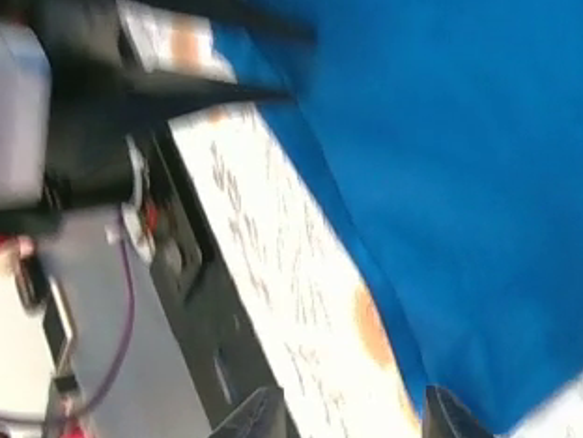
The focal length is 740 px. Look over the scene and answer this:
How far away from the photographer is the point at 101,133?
262 mm

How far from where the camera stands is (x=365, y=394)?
1.092 ft

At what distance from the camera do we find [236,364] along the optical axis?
45.6 cm

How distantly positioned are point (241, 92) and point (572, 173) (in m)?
0.14

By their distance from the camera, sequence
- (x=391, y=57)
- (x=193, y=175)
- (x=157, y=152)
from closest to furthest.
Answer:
(x=391, y=57), (x=193, y=175), (x=157, y=152)

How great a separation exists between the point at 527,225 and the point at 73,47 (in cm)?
16.2

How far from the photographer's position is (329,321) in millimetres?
350

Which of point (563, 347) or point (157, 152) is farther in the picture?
point (157, 152)

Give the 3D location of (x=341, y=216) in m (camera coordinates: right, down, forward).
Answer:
(0.022, -0.001, 0.316)

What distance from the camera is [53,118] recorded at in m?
0.24

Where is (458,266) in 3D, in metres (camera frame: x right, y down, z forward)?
(0.060, 0.017, 0.257)

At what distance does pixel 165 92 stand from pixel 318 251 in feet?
0.36

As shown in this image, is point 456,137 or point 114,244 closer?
point 456,137

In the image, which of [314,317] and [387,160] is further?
[314,317]

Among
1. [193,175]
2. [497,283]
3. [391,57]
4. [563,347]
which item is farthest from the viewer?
[193,175]

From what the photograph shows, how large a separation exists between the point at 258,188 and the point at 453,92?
0.524 ft

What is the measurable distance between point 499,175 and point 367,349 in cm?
11.9

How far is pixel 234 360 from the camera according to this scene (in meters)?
0.46

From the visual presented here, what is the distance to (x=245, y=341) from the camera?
1.442 feet

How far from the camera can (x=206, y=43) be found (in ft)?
1.38

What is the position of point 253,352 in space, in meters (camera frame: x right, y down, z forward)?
(-0.022, 0.079, 0.434)

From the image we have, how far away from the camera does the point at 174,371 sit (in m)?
0.56
